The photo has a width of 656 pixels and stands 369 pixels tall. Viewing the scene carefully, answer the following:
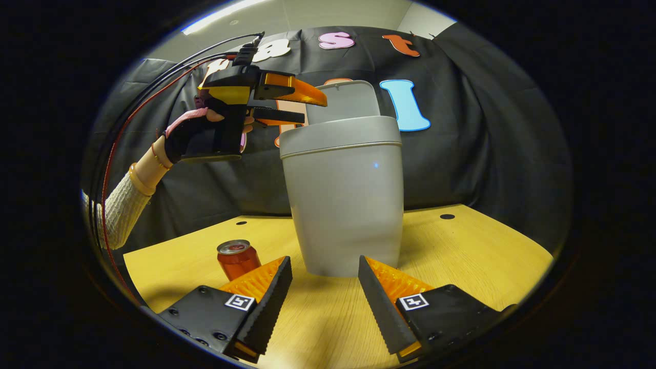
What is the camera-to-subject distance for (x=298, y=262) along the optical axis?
35.2 centimetres

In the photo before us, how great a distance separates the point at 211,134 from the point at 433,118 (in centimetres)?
72.4

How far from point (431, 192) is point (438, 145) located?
0.217 m

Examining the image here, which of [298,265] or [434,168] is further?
[434,168]

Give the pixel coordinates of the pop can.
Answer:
(238, 259)

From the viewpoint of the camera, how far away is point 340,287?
0.813 feet

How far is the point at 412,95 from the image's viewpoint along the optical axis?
1.716 ft

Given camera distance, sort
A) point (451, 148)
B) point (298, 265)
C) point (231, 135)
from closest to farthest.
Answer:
point (231, 135) < point (298, 265) < point (451, 148)

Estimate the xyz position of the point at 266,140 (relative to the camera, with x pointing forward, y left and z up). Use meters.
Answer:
(0.620, 0.250, 0.229)

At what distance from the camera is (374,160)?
0.715 feet

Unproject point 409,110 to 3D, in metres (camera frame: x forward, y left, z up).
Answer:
(0.538, -0.332, 0.362)

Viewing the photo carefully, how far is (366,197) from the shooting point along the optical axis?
0.762 feet

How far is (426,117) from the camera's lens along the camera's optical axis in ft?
1.710

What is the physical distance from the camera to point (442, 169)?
1.767 ft

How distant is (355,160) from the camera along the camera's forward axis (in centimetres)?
22.3

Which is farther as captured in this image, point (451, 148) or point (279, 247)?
point (451, 148)

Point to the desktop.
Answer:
(487, 251)

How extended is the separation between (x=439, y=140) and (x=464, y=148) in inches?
5.26

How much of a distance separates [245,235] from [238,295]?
1.877 feet
